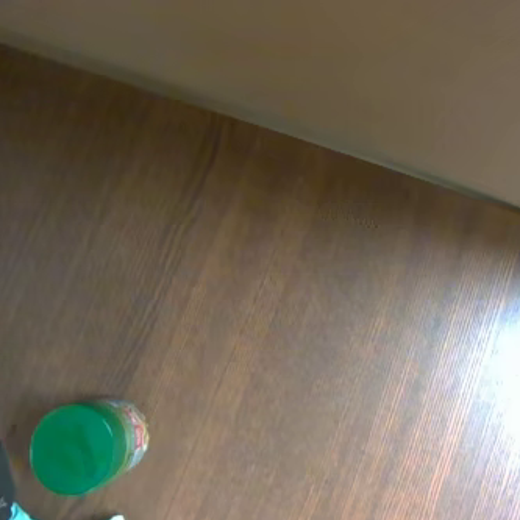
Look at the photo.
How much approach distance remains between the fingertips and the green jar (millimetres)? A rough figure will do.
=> 218mm or so.
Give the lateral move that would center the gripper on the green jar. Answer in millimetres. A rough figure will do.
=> Maybe 138mm left.
